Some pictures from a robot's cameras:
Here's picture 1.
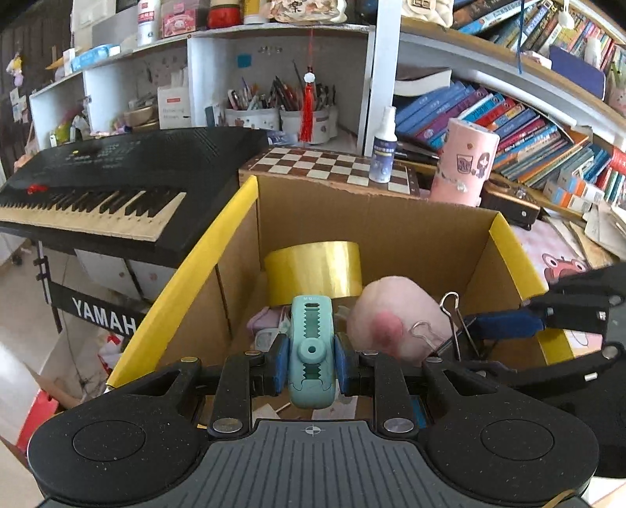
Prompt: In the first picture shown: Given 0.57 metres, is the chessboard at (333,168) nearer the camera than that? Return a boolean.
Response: true

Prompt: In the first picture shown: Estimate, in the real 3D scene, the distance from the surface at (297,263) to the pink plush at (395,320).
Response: 0.08 metres

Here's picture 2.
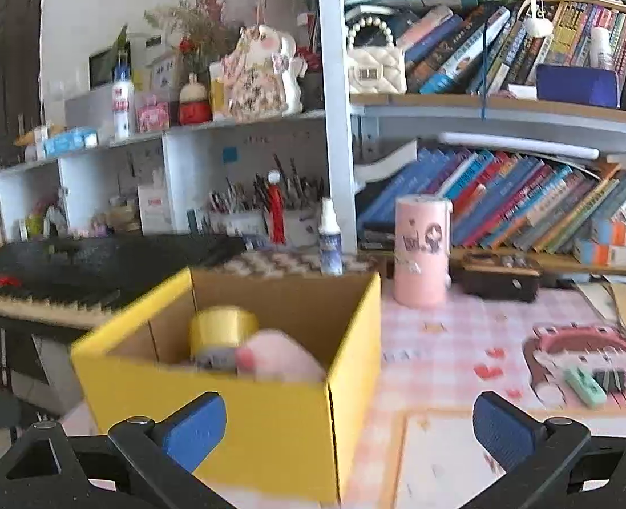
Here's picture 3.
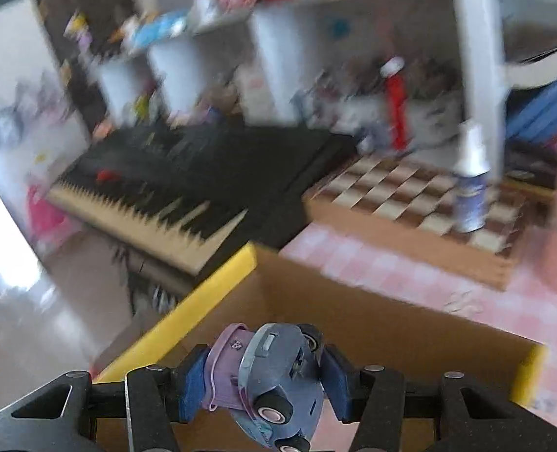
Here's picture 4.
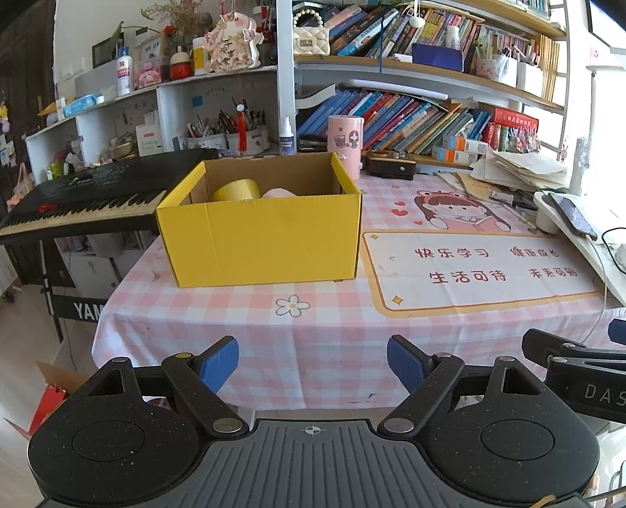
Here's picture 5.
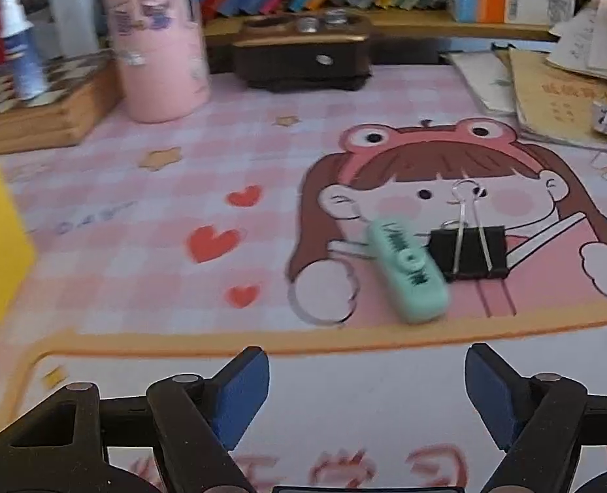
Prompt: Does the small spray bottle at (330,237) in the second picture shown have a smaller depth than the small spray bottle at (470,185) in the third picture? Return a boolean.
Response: false

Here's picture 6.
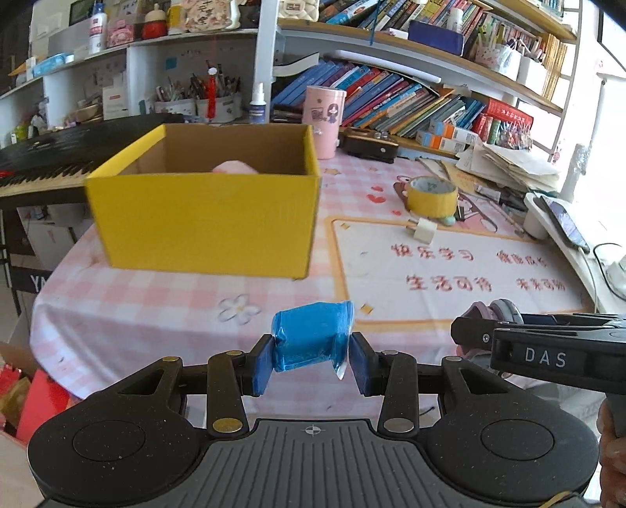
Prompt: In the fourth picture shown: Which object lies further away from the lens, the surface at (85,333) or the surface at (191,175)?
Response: the surface at (85,333)

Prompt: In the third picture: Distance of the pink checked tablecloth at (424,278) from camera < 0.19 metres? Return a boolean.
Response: false

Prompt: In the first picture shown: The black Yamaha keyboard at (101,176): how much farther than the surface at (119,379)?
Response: 0.36 metres

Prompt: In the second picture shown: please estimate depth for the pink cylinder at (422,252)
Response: 0.60 metres

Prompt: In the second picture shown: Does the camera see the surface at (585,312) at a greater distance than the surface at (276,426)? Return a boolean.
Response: true

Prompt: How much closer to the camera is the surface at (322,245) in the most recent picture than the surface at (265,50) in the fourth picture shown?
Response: 0.28 metres

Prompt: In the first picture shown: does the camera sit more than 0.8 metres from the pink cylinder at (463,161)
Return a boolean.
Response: false

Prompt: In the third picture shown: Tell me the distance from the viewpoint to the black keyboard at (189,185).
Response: 0.64 metres

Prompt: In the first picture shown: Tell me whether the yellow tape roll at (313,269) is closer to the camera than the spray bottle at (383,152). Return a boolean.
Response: true

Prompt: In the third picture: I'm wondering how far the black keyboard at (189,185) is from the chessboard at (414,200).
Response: 0.39 metres

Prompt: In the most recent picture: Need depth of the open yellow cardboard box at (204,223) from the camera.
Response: 0.26 metres

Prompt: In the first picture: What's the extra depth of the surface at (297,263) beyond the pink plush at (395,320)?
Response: 0.03 metres

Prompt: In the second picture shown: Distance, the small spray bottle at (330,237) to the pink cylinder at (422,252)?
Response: 0.14 metres

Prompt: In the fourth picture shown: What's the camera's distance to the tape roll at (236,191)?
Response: 0.43 metres

